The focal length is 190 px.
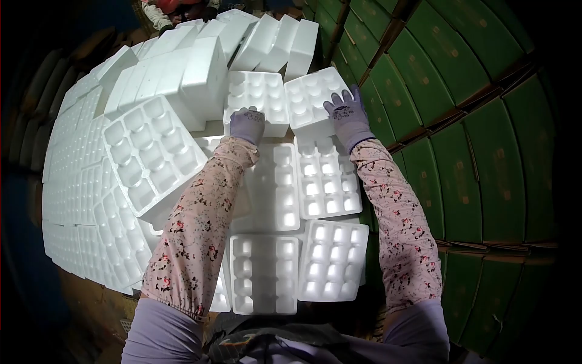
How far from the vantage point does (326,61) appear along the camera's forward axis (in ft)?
1.955

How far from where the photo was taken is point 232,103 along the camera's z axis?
51.8 centimetres

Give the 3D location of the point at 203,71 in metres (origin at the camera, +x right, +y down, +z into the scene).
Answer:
(-0.193, -0.260, 0.368)

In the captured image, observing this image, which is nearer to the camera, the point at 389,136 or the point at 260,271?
the point at 389,136

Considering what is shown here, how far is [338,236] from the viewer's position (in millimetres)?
545

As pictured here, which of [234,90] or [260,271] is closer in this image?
[260,271]

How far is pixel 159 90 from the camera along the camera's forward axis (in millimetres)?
353

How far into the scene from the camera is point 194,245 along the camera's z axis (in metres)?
0.194

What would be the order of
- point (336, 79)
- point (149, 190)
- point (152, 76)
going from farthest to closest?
point (336, 79) > point (152, 76) > point (149, 190)

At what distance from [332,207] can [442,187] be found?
1.082 ft

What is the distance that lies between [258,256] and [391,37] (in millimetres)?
616

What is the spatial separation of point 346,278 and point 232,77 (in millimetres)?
728

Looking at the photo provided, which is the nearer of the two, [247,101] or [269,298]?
[269,298]

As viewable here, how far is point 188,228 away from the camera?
0.203 m

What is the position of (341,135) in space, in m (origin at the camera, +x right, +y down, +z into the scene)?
(0.121, -0.090, 0.363)

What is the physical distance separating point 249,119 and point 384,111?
1.012 ft

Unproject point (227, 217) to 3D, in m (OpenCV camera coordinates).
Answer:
(-0.080, 0.056, 0.258)

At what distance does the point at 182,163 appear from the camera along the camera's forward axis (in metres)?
0.350

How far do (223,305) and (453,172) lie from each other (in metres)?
0.636

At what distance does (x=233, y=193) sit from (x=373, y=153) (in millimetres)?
248

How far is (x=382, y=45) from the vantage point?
0.952 ft

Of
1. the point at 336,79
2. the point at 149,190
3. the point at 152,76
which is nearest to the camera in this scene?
the point at 149,190

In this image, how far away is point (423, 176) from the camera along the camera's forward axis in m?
0.278
